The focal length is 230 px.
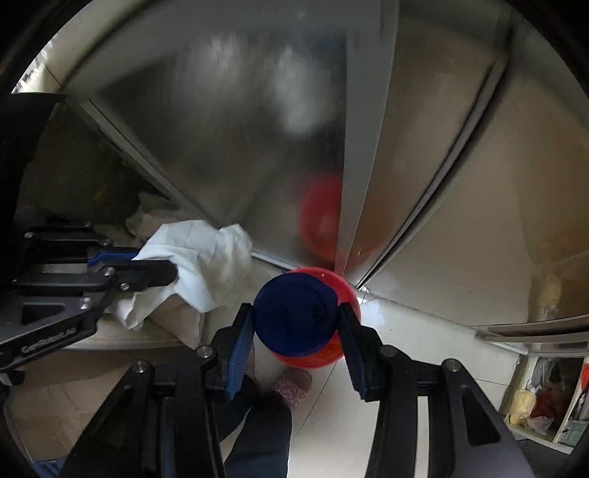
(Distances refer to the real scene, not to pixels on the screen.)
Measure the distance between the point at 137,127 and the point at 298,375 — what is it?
0.678 meters

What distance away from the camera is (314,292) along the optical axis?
11.1 centimetres

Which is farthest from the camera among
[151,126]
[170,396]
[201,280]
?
[151,126]

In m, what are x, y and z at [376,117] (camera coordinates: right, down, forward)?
(0.038, -0.064, 0.090)

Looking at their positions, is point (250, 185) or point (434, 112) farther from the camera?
point (250, 185)

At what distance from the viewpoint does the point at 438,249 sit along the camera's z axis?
19.0cm

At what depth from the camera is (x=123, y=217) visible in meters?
0.395

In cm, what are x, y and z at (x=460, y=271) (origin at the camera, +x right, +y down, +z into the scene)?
(19.3, 2.6, 21.3)

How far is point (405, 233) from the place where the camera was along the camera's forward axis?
198 mm

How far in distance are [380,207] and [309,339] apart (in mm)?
123

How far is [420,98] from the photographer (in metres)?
0.069

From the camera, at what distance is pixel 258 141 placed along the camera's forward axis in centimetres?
14.8

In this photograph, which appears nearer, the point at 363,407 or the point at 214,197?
the point at 214,197

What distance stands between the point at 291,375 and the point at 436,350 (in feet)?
1.533

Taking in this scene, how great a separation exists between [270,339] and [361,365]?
0.050 m

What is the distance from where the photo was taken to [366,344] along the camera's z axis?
81 mm

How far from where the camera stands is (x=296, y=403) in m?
0.543

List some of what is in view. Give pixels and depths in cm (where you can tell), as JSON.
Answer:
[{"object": "pink slipper", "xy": [291, 390], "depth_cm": 55.6}, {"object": "red bin", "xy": [349, 293]}, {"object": "round dark blue cap", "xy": [295, 314], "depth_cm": 10.9}]
